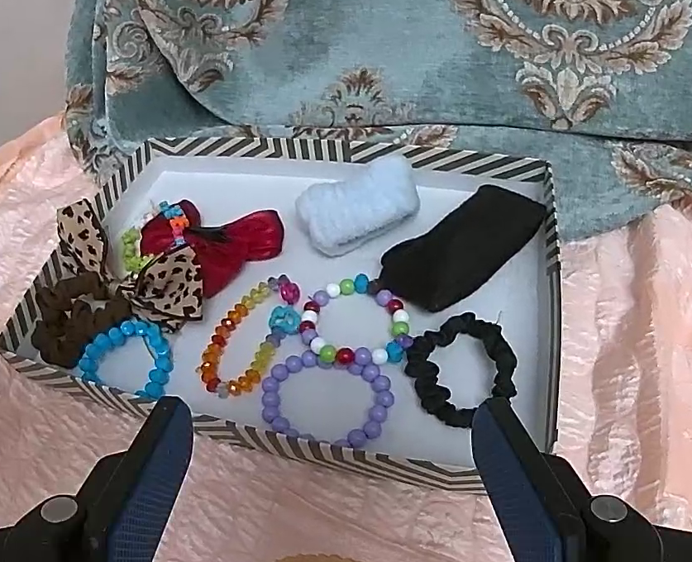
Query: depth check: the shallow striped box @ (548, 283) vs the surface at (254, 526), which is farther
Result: shallow striped box @ (548, 283)
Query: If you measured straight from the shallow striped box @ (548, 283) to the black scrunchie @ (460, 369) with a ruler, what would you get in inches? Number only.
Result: 2.9
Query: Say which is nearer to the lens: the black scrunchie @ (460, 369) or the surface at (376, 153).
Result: black scrunchie @ (460, 369)
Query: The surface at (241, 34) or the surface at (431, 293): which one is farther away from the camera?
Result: surface at (241, 34)
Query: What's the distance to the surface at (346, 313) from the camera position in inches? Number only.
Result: 12.2
